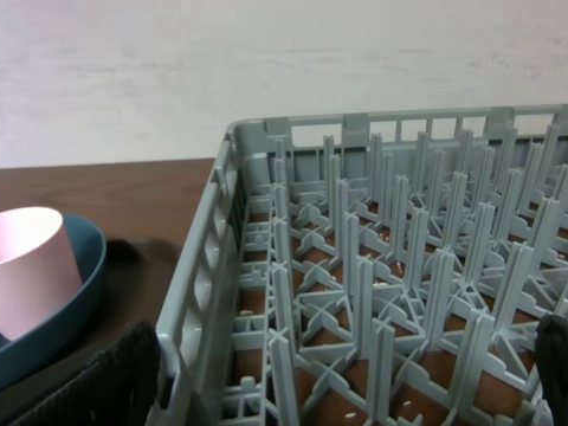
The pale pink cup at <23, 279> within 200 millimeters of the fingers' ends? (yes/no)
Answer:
no
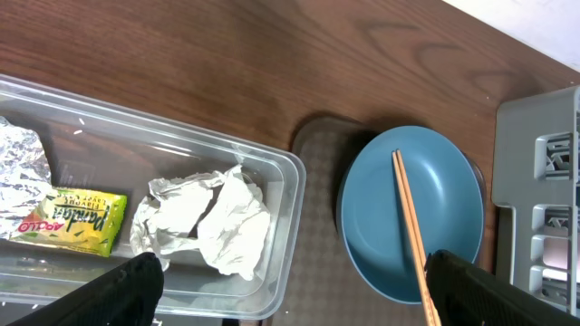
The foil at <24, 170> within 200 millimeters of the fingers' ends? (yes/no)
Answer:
no
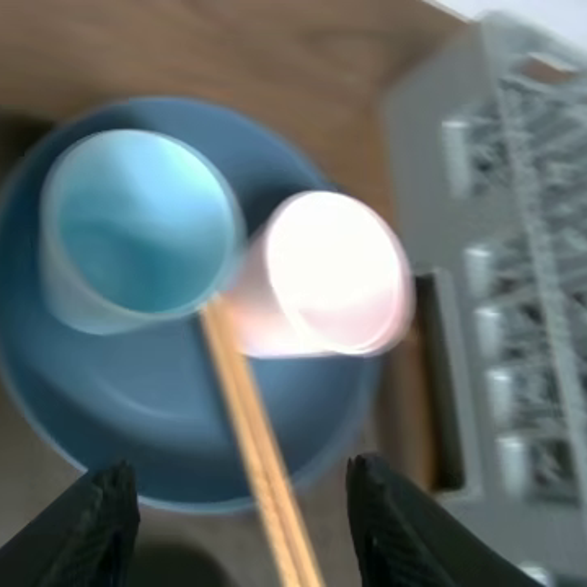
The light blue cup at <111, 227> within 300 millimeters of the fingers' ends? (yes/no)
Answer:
yes
